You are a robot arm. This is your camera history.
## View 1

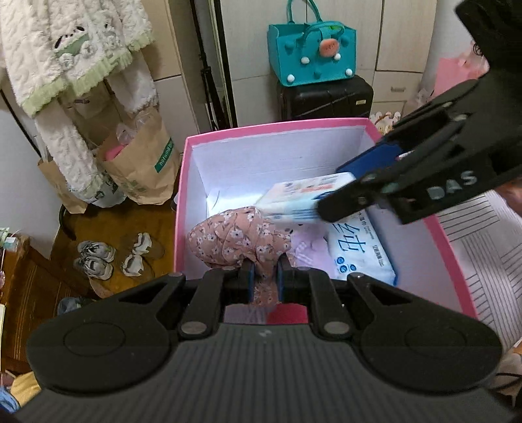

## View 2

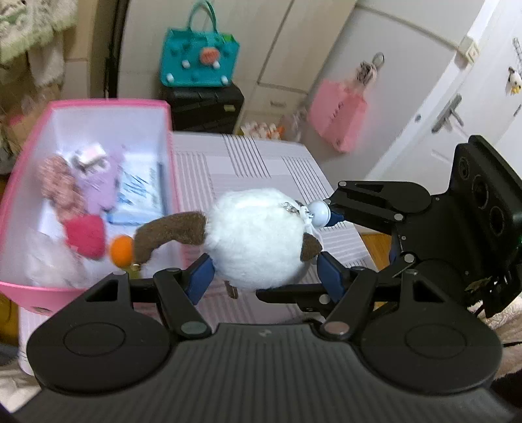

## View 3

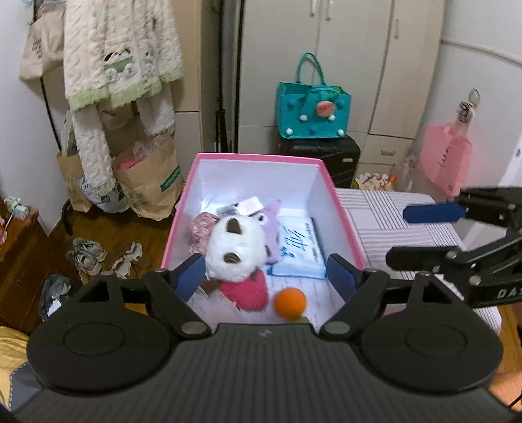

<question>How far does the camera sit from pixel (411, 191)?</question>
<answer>123.9 centimetres</answer>
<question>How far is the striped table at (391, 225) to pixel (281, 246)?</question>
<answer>25.5 centimetres</answer>
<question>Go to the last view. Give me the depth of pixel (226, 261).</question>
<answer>25.9 centimetres</answer>
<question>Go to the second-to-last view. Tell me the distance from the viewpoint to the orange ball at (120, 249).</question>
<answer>24.4 centimetres</answer>
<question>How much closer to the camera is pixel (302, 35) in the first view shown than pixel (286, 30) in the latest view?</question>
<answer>20.2 centimetres</answer>
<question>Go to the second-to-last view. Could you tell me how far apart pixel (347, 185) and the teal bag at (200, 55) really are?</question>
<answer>81.2 centimetres</answer>
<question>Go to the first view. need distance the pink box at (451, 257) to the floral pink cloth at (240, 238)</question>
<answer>16.1 centimetres</answer>
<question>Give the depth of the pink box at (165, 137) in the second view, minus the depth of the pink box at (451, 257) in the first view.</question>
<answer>16.9 centimetres</answer>
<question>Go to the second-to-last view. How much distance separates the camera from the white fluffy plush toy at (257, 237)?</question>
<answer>14.0 centimetres</answer>
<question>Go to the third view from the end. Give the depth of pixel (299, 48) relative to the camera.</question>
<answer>66.5 centimetres</answer>
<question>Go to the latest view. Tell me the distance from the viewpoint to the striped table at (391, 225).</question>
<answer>44.4 centimetres</answer>
